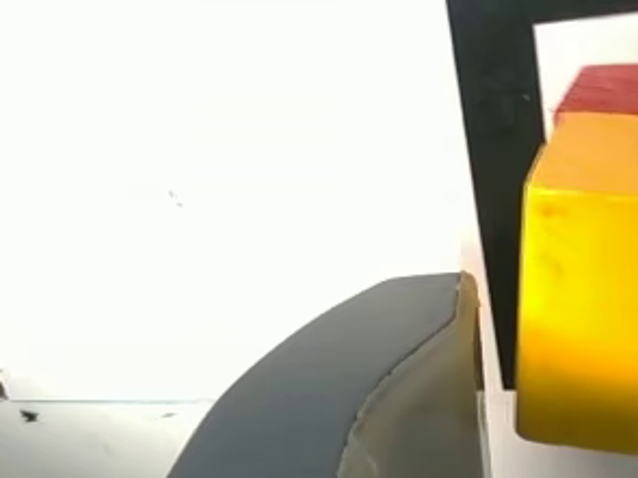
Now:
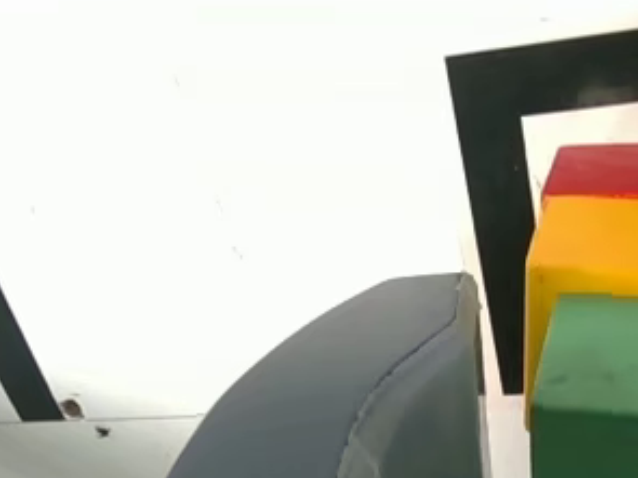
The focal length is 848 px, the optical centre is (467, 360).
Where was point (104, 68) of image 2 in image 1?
out of view
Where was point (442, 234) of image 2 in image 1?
[431, 189]
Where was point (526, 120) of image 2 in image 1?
[541, 29]
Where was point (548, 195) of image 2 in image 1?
[563, 112]
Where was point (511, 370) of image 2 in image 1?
[514, 359]
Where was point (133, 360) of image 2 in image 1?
[60, 331]
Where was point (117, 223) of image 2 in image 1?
[37, 161]
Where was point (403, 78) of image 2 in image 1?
out of view
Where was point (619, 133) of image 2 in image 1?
out of view
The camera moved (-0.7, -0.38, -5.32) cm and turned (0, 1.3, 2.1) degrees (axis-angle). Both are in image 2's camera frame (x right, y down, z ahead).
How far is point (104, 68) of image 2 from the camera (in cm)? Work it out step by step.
In image 1: out of view, so can't triangulate
Estimated depth ≈ 24.3 cm
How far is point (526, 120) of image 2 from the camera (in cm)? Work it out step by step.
In image 1: (541, 29)
Lens distortion: small
Corrected for the turn = (541, 29) rotated by (0, -1.3, -2.1) degrees = (510, 27)
Disparity in y = 27 - 120 = -93 px
Pixels from centre = 27 - 360 = -333 px
Depth = (focal length · move down - pixels from centre · move ahead) / disparity = (848 · (-0.38) - (-333) · (-5.32)) / (-93) = (-322.24 - 1771.56) / (-93) = -2093.8 / (-93) = 22.5 cm
